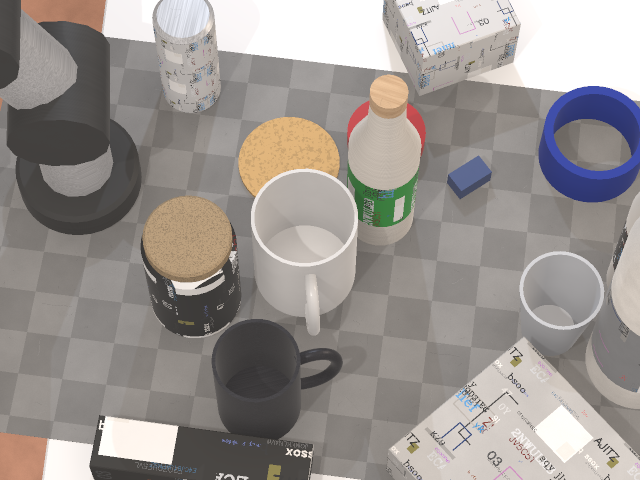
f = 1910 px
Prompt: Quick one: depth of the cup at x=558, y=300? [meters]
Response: The cup at x=558, y=300 sits about 1.65 metres away.

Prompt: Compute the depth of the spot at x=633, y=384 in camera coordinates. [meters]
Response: That's 1.57 metres.

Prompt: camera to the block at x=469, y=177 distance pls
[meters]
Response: I'd estimate 1.69 metres.

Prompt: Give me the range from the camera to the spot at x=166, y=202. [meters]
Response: Its depth is about 1.55 metres.

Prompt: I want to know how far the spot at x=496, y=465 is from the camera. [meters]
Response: Roughly 1.54 metres.

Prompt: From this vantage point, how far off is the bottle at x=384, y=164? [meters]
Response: 1.54 metres.

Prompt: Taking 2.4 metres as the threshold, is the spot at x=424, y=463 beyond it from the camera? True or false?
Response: false

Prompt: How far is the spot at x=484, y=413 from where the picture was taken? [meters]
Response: About 1.56 metres from the camera.

